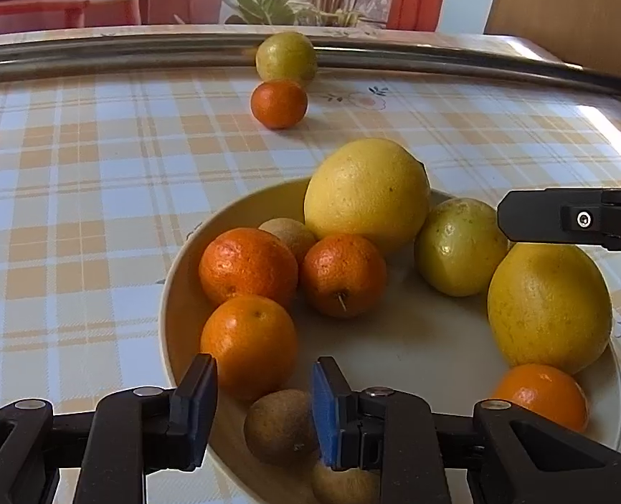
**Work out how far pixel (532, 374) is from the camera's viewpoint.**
17.4 centimeters.

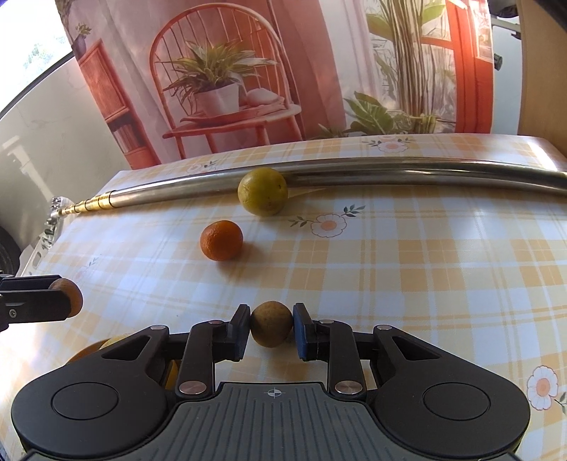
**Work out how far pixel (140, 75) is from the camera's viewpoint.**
66.9 centimeters.

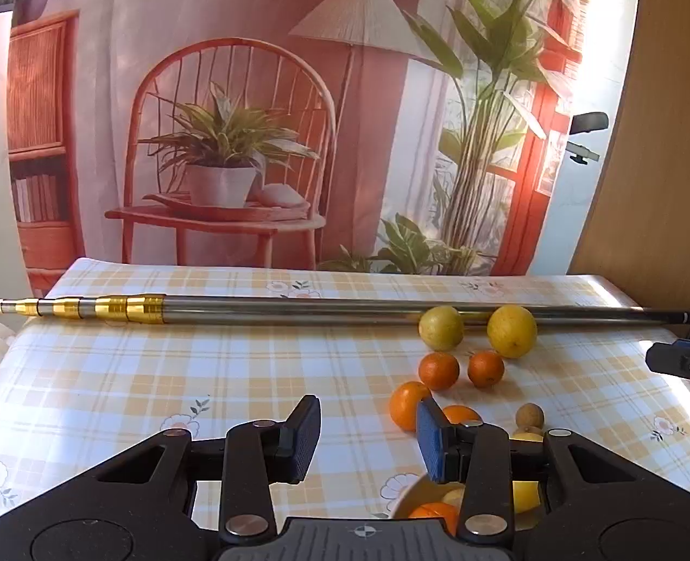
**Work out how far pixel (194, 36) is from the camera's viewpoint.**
66.1 centimeters.

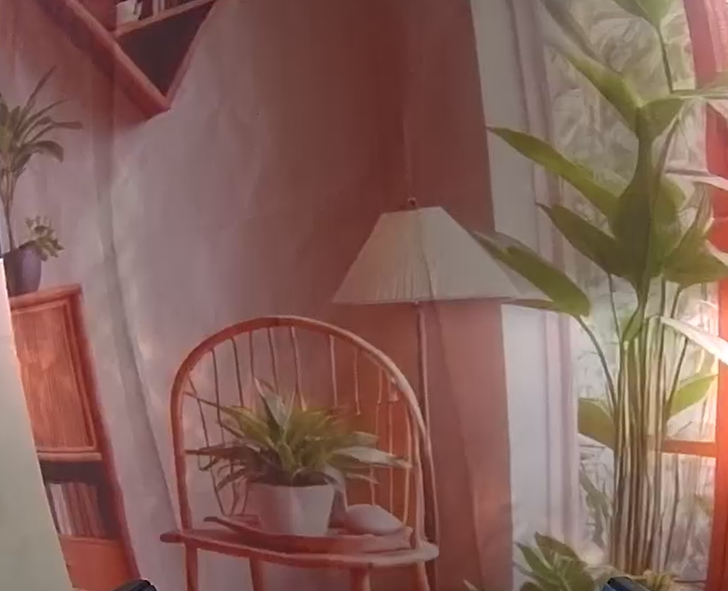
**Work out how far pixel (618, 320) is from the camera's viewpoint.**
86.4 centimeters.

